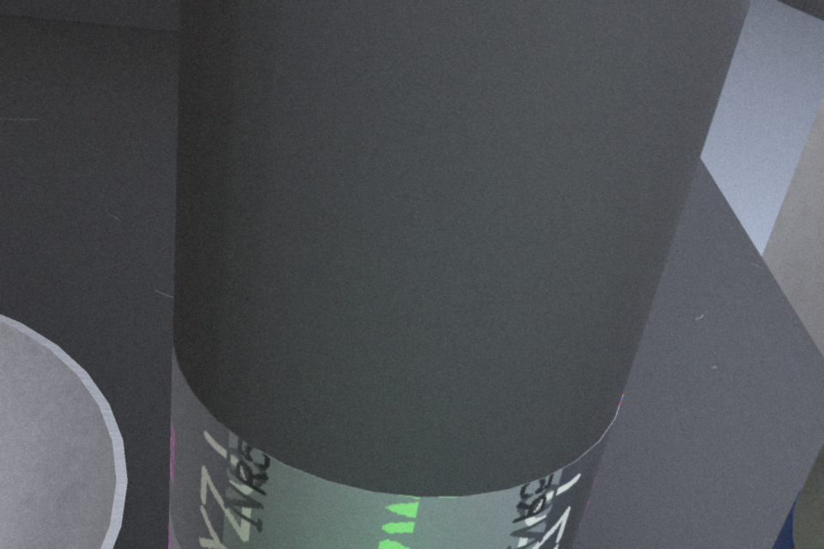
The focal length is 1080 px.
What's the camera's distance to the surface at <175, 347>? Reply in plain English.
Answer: From where the picture was taken, the surface at <175, 347> is about 0.198 metres away.
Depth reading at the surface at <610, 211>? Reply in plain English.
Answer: The surface at <610, 211> has a depth from the camera of 0.153 metres.
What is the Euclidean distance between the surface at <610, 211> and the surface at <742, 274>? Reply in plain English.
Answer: The distance separating the surface at <610, 211> and the surface at <742, 274> is roughly 0.420 metres.
